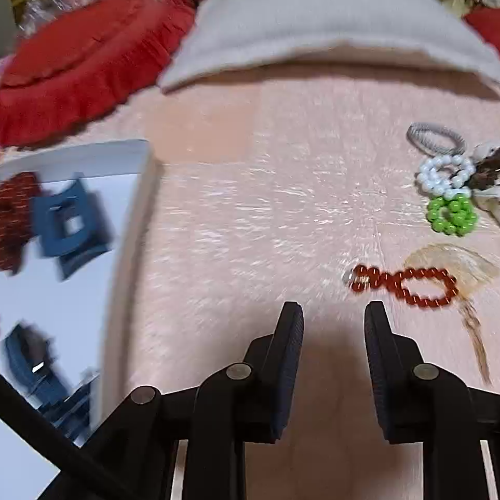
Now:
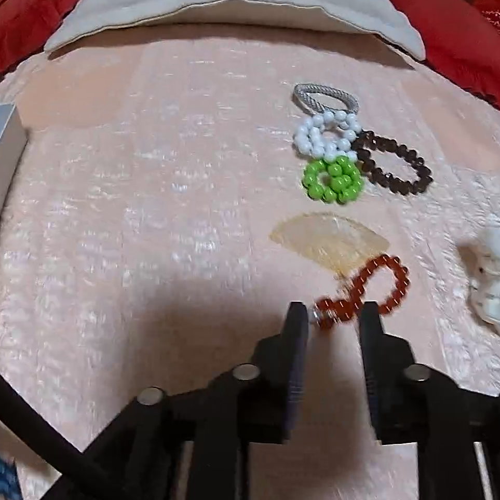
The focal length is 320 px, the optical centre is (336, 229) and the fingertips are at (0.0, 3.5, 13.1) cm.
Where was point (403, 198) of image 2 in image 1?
out of view
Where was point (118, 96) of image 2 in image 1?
[246, 135]
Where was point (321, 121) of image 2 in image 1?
[440, 162]
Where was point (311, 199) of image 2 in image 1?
[435, 231]
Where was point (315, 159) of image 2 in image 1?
[436, 196]
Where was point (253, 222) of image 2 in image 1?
[389, 253]
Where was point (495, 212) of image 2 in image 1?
out of view
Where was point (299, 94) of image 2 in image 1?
[415, 135]
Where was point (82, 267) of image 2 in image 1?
[236, 289]
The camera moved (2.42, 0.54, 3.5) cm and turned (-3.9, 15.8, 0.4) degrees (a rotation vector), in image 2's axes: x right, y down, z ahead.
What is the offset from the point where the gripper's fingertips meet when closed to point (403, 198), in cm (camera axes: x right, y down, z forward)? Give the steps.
In image 1: out of view, so can't triangulate
Depth by eye ≈ 23.8 cm
Right of the camera = (x - centre x) * depth / focal length = (403 - 336) * 23.8 / 320 = 5.0 cm
Down from the camera = (y - centre y) * depth / focal length = (198 - 229) * 23.8 / 320 = -2.3 cm
From the fingertips = (right, down, depth) - fingertips = (5.0, -2.3, 23.8) - (0.0, 3.5, 13.1) = (5.0, -5.8, 10.7) cm
Between the fingers? no
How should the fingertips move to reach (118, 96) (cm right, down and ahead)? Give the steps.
In image 1: (246, 135)
Lens distortion: too large to triangulate
Depth by eye ≈ 18.9 cm
Right of the camera ≈ -16.9 cm
Down from the camera ≈ -10.3 cm
From the fingertips = (right, down, depth) - fingertips = (-16.9, -10.3, 18.9) - (0.0, 3.5, 13.1) = (-16.9, -13.8, 5.8) cm
Between the fingers? no
